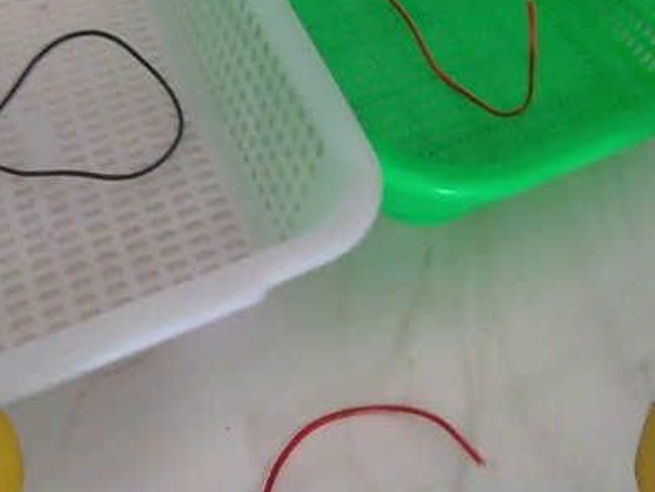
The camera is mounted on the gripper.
Estimate, in the real 3D scene, the distance from point (x=561, y=117) to point (x=516, y=404). 18.2 centimetres.
how far is point (x=434, y=45) from point (x=127, y=251) in real life 23.4 centimetres.
How far away from the viewer does point (x=434, y=45) sit? 42.0 centimetres.
